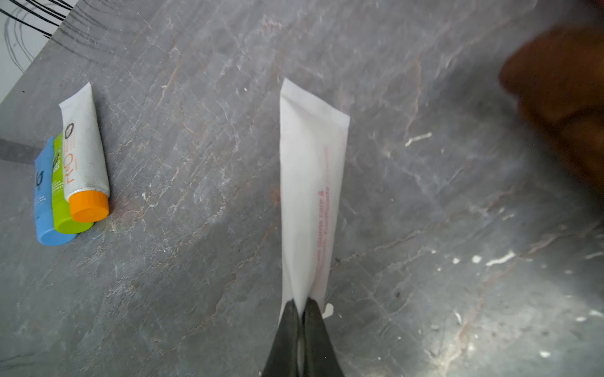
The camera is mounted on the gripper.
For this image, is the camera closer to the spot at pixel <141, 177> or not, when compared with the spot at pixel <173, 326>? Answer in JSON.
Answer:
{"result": false}
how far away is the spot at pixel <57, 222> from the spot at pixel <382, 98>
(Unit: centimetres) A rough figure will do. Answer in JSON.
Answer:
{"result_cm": 31}
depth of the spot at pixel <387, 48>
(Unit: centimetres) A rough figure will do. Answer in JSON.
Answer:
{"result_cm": 15}
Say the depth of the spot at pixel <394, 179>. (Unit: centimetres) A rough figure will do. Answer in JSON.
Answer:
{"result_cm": 13}
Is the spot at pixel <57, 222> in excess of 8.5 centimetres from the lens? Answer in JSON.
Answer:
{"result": true}
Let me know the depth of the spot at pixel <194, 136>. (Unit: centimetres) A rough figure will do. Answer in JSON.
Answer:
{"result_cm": 20}
